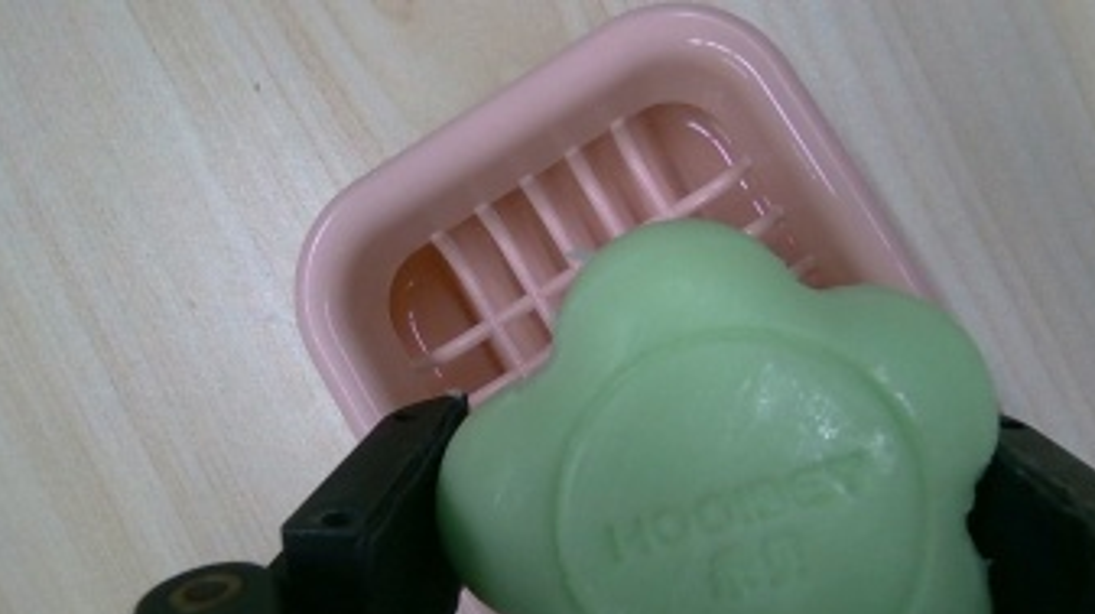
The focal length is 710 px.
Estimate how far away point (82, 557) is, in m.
0.144
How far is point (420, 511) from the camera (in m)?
0.078
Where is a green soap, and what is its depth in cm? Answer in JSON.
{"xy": [706, 492], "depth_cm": 6.9}
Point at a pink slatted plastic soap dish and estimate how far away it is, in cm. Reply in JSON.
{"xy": [664, 125], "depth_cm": 11.6}
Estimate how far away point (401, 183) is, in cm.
10.6
